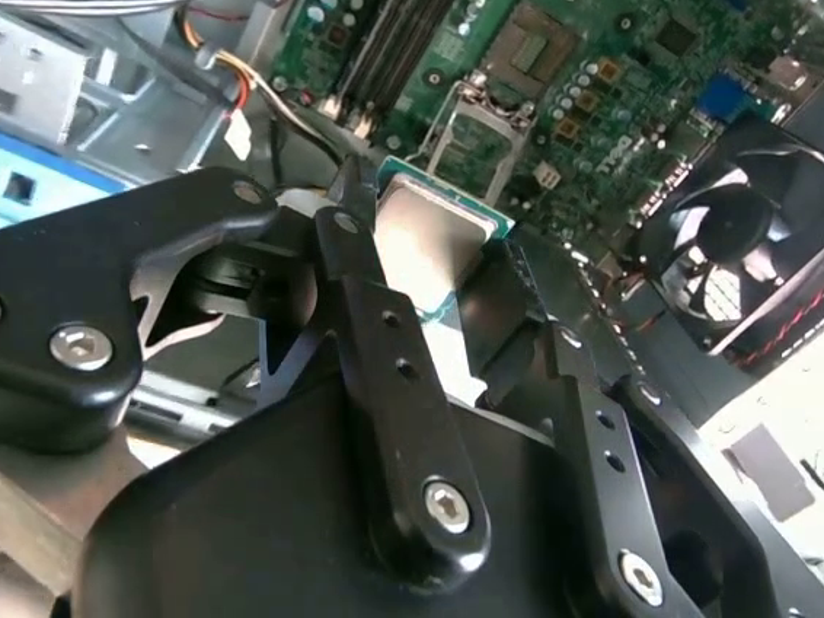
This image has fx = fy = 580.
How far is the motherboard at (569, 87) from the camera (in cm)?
31.0
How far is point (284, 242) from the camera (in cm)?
11.1
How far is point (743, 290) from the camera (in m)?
0.255
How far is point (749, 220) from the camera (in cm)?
25.9
